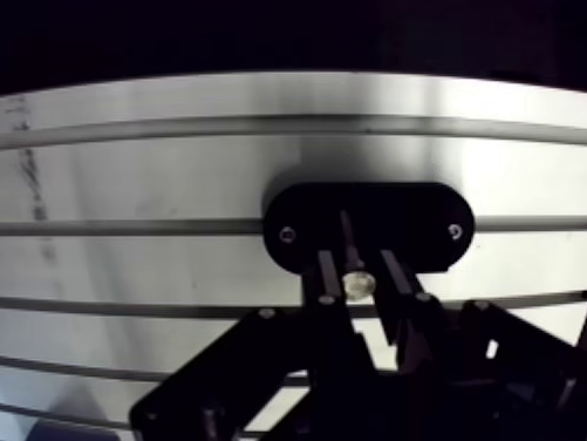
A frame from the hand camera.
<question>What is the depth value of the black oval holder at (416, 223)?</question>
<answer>21.0 centimetres</answer>
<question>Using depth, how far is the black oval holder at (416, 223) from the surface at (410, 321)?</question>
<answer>8.6 centimetres</answer>
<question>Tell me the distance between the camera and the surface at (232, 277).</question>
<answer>23.0 centimetres</answer>
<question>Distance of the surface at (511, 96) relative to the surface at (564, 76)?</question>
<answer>3.6 centimetres</answer>
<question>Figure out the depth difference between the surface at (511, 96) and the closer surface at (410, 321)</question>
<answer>6.6 centimetres</answer>
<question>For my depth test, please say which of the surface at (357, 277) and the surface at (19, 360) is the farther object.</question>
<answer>the surface at (19, 360)</answer>
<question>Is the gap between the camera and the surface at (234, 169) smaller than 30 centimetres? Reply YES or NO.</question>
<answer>YES</answer>
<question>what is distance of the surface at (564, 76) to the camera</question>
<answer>19.4 centimetres</answer>
